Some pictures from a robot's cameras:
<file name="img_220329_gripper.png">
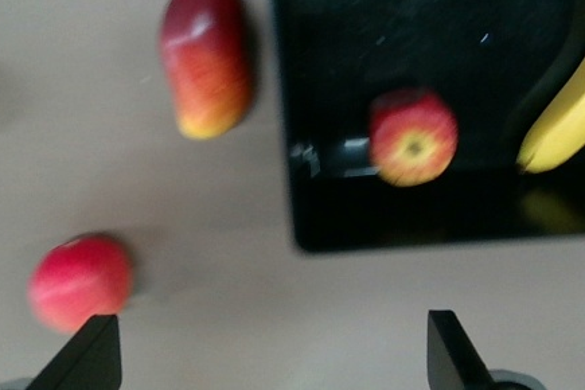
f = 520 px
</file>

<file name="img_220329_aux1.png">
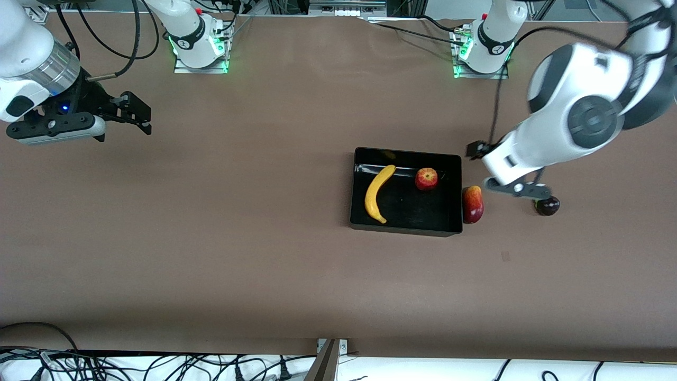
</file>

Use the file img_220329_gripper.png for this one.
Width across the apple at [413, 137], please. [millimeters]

63 mm

